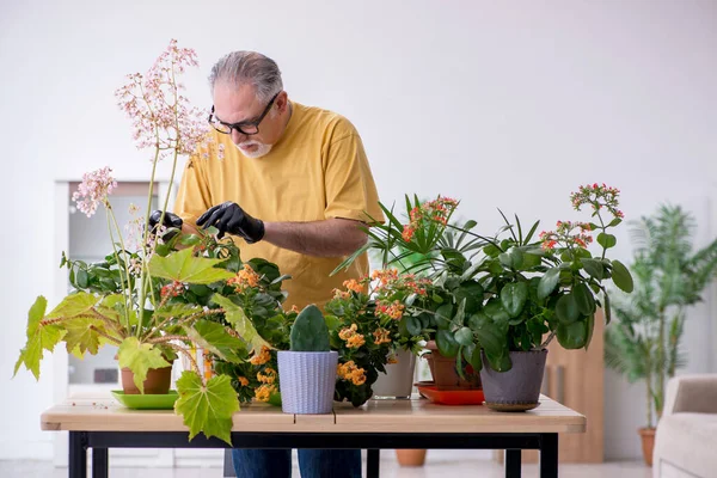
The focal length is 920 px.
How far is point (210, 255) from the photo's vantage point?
1781mm

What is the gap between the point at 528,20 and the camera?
6066 millimetres

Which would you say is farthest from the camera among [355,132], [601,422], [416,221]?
[601,422]

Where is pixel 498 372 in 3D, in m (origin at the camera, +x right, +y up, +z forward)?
(0.24, -0.23, 1.59)

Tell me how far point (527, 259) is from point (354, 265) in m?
0.89

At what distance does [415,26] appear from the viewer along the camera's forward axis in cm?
603

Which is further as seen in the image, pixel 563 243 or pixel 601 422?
pixel 601 422

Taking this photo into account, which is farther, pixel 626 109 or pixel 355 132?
pixel 626 109

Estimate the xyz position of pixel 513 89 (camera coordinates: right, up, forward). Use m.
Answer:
(1.01, 0.98, 6.03)

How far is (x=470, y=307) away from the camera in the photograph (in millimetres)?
1613

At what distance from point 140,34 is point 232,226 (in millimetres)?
4296

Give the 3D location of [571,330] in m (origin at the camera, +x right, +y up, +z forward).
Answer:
(0.36, -0.15, 1.56)

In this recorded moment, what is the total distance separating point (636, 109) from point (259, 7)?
2573mm

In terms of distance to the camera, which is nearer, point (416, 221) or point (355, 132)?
point (416, 221)

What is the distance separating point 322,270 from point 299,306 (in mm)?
113

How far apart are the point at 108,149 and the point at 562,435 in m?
3.39

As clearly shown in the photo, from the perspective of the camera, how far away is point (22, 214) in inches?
233

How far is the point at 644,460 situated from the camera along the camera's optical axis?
584 centimetres

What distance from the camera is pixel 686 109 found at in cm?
614

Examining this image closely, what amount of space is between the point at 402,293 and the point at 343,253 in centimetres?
71

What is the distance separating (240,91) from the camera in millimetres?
2252

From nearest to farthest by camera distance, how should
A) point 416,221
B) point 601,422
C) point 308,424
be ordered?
point 308,424 → point 416,221 → point 601,422

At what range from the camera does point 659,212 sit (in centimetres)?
597
